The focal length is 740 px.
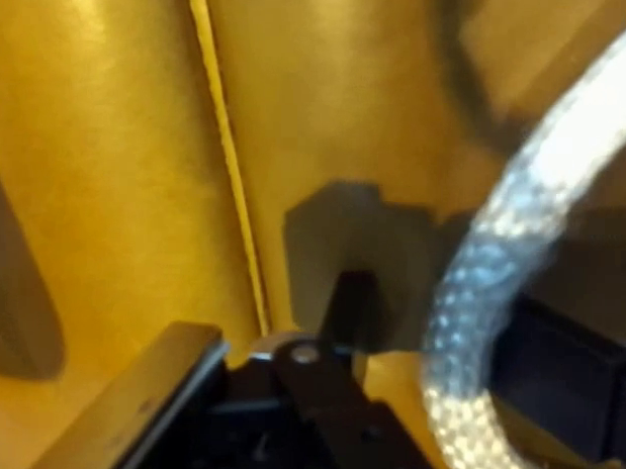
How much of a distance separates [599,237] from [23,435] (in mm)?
183

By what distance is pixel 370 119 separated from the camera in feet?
0.52

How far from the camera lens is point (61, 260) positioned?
19.7cm

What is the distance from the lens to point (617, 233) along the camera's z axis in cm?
15.5

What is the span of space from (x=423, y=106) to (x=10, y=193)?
10.8cm

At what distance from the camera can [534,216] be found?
0.14 metres

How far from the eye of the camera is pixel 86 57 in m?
0.17

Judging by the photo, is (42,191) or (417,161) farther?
(42,191)

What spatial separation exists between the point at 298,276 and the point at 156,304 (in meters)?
0.04

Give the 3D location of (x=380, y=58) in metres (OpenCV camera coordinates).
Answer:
(0.014, -0.036, 0.151)

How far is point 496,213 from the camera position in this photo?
0.14m

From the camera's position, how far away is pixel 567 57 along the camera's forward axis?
0.14 meters

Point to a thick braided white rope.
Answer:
(564,148)

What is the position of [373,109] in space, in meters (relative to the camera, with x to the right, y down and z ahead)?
(0.013, -0.026, 0.156)

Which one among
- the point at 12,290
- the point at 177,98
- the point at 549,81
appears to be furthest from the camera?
the point at 12,290

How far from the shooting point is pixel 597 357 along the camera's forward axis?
13.1cm

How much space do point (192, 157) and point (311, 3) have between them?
0.152 feet

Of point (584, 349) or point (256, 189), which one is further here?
point (256, 189)
